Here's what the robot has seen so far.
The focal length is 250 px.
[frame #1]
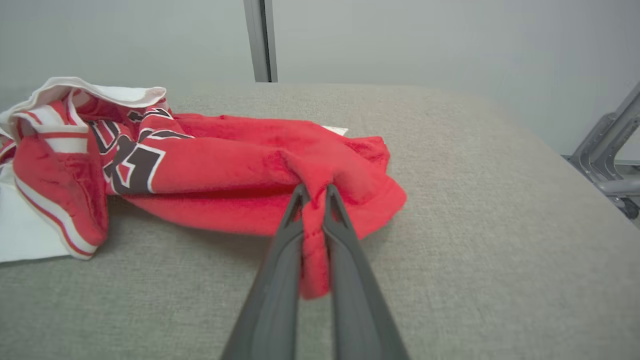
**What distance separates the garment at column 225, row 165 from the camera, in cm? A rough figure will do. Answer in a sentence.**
In this image, the depth of the garment at column 225, row 165 is roughly 13 cm.

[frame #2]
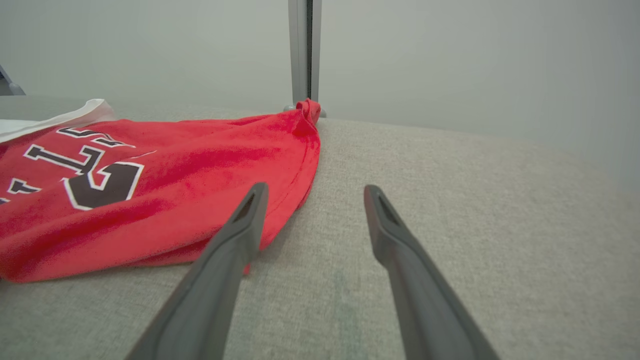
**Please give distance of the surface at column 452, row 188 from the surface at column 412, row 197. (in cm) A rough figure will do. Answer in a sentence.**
The vector from the surface at column 452, row 188 to the surface at column 412, row 197 has a length of 4 cm.

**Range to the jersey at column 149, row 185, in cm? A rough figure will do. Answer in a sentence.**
From the look of it, the jersey at column 149, row 185 is 18 cm from the camera.

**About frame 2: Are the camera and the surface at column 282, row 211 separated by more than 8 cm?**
Yes.

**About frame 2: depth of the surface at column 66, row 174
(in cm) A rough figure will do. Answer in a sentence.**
The depth of the surface at column 66, row 174 is 18 cm.

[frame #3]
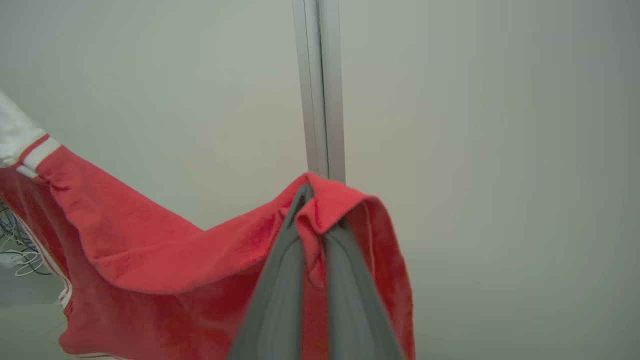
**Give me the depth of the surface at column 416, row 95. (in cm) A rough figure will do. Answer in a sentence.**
The surface at column 416, row 95 sits 37 cm from the camera.

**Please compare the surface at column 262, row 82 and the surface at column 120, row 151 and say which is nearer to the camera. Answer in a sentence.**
Looking at the surface at column 262, row 82 and the surface at column 120, row 151, what sits nearer the lens is the surface at column 262, row 82.

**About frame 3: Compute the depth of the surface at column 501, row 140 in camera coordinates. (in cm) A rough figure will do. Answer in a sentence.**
From where the picture was taken, the surface at column 501, row 140 is about 36 cm away.

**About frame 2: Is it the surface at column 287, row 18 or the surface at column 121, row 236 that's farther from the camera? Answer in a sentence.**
From the camera's viewpoint, the farther of the surface at column 287, row 18 and the surface at column 121, row 236 is the surface at column 287, row 18.

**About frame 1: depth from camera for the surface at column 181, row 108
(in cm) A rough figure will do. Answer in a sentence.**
The depth of the surface at column 181, row 108 is 31 cm.

